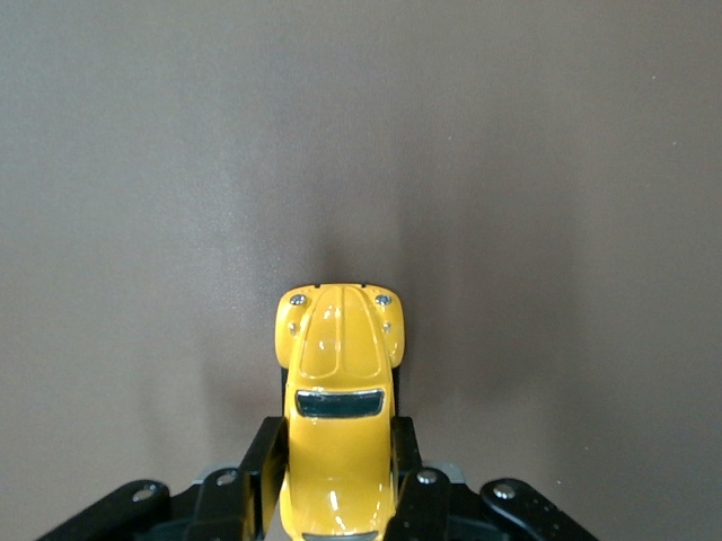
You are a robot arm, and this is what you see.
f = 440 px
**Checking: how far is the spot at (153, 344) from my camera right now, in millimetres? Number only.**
170

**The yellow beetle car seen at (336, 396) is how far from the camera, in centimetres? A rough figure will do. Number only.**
14

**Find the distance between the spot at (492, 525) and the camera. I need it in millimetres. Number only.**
102

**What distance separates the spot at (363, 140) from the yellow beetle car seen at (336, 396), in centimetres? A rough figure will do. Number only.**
10

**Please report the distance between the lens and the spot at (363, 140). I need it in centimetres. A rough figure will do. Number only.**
17

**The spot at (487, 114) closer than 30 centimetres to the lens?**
yep

